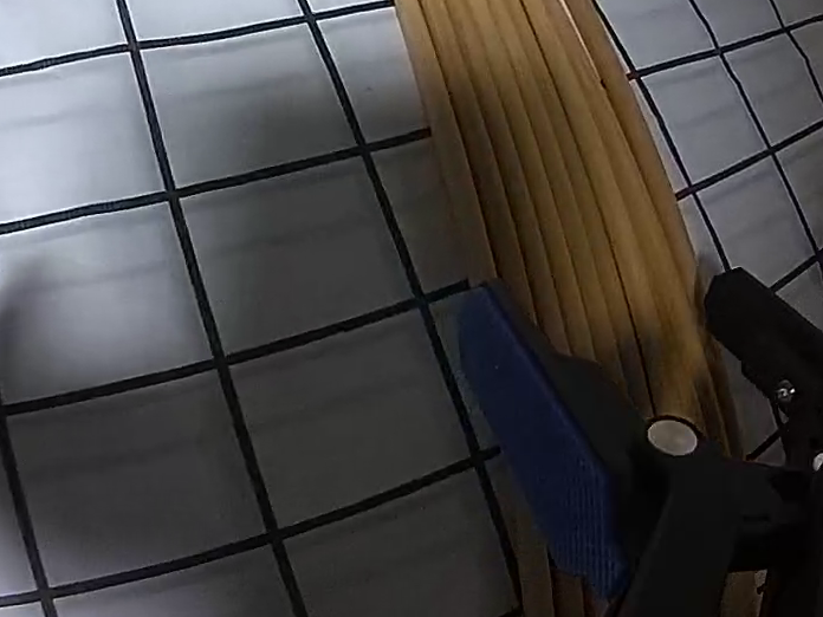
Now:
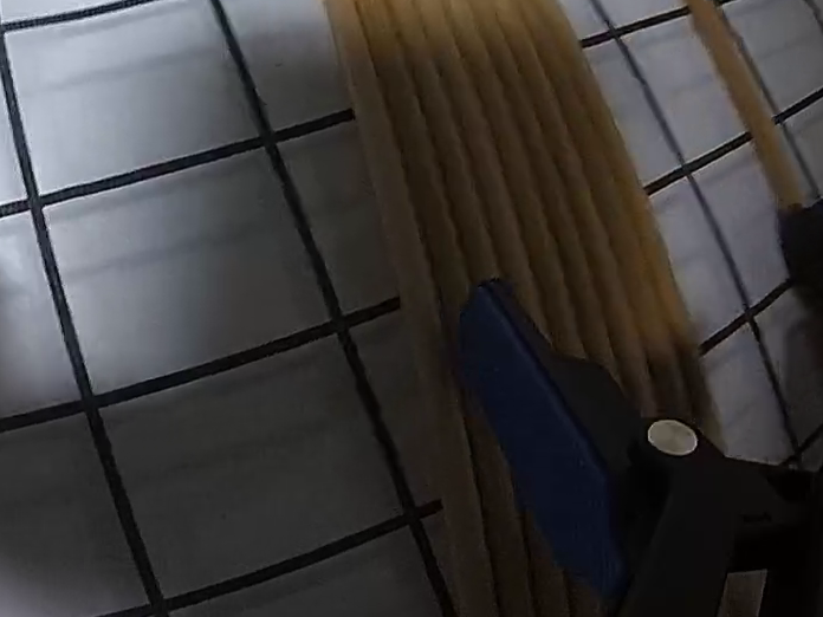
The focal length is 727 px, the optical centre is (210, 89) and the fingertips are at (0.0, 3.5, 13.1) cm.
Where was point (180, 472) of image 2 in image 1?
[293, 419]
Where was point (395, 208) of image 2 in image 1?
[465, 209]
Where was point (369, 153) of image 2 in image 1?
[444, 164]
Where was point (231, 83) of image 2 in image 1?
[331, 102]
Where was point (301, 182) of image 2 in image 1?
[390, 184]
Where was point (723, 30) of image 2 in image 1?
[725, 74]
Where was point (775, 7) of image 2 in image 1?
[771, 56]
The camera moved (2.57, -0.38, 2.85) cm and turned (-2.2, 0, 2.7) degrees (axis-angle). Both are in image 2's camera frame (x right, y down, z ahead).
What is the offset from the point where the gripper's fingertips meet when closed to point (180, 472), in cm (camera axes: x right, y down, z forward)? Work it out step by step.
In image 1: (293, 419)
Lens distortion: too large to triangulate
Depth by eye ≈ 11.3 cm
Right of the camera ≈ -0.5 cm
Down from the camera ≈ 6.6 cm
From the fingertips = (right, down, depth) − fingertips = (-0.5, 6.6, 11.3) − (0.0, 3.5, 13.1) = (-0.5, 3.1, -1.8) cm
Is that point where the fingertips would close? no
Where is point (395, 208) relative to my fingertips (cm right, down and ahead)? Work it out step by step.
In image 1: (465, 209)
Lens distortion: too large to triangulate
Depth by eye ≈ 13.8 cm
Right of the camera = (x − centre x) × depth ÷ focal length = (395 − 210) × 13.8 ÷ 727 = 3.5 cm
Down from the camera = (y − centre y) × depth ÷ focal length = (208 − 89) × 13.8 ÷ 727 = 2.3 cm
From the fingertips = (right, down, depth) − fingertips = (3.5, 2.3, 13.8) − (0.0, 3.5, 13.1) = (3.5, -1.2, 0.7) cm
Is that point where the fingertips would close? maybe
